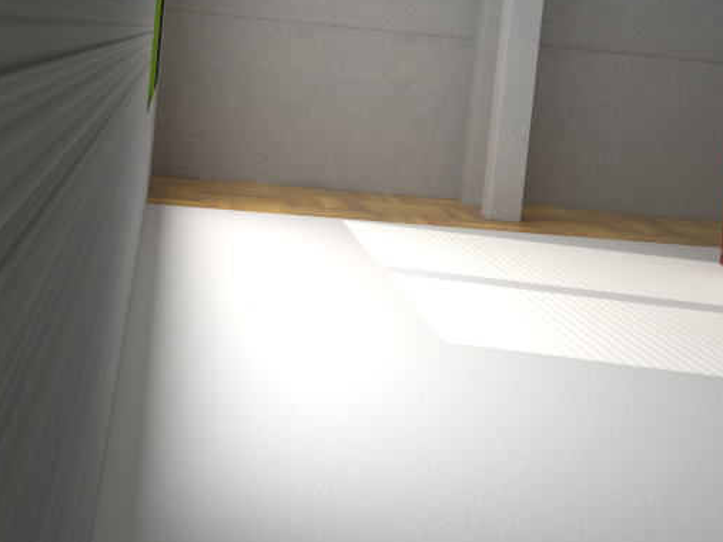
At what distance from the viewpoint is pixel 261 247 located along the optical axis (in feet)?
19.4

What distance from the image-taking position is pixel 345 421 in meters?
3.38

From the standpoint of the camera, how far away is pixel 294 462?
3.02 m

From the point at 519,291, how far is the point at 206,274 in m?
1.35

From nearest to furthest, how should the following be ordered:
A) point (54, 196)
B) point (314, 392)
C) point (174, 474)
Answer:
1. point (54, 196)
2. point (174, 474)
3. point (314, 392)

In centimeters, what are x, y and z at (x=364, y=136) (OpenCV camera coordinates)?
(2, -90, 843)

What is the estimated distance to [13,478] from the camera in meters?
0.79

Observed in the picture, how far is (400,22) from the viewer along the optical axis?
8.32 metres

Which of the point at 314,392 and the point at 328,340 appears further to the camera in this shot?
the point at 328,340

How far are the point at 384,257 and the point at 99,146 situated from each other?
457 centimetres

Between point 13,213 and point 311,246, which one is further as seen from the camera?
point 311,246

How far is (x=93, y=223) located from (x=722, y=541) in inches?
73.2

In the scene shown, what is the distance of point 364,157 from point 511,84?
1322 mm

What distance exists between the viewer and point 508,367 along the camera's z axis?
4.13 m

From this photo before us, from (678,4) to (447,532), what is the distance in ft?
21.8

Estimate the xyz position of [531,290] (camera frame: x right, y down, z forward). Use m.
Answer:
(0.73, 0.08, 5.52)

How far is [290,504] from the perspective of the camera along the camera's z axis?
2763 millimetres

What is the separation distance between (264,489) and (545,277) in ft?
10.7

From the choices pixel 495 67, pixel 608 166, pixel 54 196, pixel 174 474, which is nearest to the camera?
pixel 54 196

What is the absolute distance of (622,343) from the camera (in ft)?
15.3

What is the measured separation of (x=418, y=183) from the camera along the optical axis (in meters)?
8.55

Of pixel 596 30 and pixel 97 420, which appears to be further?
pixel 596 30

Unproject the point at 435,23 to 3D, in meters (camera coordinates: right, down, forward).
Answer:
(0.50, -1.66, 8.35)
